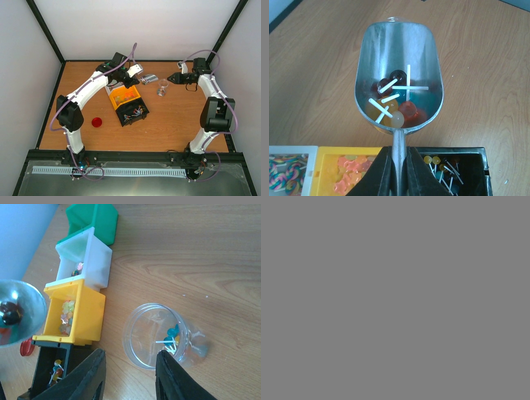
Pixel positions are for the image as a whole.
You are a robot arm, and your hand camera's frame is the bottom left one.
### Of the point at (228, 265) and the jar near (141, 326), which is a longer way from the camera?
jar near (141, 326)

### Give an estimate of the distance between the jar near (141, 326) and the point at (101, 326). Measure in millimetres. Roughly is fine. Number only.
98

### Tell me the distance from the camera to the point at (101, 326). Measure in millimetres. Roughly is fine. Number only.
347

### How far from the camera would you say the point at (95, 379) is (millimetres)? Roughly is fine. Number only.
71

### Distance from the point at (115, 292) to the point at (55, 252) (millimetres)? Roughly is fine. Number only.
378

### So how far away from us is the point at (249, 347) in this picture (millimetres)? Roughly is fine. Number only.
197

### how far between the point at (196, 347) and the point at (249, 347)
Measure in millimetres. Roughly is fine. Number only.
64

### how far apart the point at (95, 379) and the point at (228, 265)
Measure in millimetres. Roughly is fine. Number only.
250

